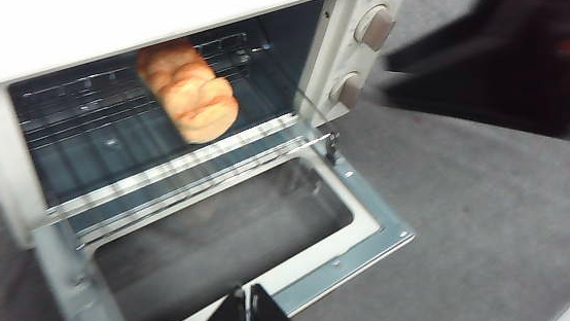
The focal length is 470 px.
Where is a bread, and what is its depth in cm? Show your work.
Position in the image: (187, 93)
Opposite edges: (161, 106), (212, 70)
Span in pixels = sqrt((212 - 161)^2 + (106 - 70)^2) = 62 px
True span ≈ 5.3 cm
Depth = focal length * true span / span in pixels = 470 * 5.3 / 62 = 40.2 cm
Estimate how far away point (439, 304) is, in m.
0.439
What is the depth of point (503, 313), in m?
0.444
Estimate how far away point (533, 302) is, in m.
0.457
